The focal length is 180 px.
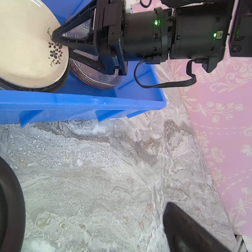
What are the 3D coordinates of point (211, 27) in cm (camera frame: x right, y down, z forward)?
(8.5, -9.7, 21.1)

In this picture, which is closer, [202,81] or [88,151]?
[88,151]

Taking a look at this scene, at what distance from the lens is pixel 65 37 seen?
0.227 metres

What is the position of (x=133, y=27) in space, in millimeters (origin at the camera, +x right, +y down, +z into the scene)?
(7, -110, 218)

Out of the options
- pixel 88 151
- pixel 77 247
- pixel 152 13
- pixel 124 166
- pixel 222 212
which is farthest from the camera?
pixel 222 212

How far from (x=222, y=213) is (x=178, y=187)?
0.878 ft

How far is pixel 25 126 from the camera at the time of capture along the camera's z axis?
0.734 feet

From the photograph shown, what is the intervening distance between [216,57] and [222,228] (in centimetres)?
57.7

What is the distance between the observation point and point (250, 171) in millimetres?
740

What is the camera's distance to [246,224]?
2.470ft

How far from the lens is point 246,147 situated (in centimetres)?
74.2

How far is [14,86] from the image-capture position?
0.192 meters

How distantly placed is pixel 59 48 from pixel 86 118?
0.118m

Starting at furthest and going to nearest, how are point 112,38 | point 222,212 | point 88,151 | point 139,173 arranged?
point 222,212, point 139,173, point 88,151, point 112,38

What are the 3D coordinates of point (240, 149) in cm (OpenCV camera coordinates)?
(36.9, 6.9, 75.0)

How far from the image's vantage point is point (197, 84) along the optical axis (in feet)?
2.660

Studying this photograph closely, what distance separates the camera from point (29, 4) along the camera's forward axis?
0.766 feet

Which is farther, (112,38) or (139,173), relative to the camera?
(139,173)

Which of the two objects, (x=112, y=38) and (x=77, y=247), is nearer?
(x=112, y=38)

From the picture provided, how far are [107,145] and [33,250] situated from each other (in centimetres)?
19.4

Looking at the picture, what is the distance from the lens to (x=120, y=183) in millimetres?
349

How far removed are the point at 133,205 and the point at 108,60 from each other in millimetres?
251

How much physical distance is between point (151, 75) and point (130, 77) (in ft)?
0.146
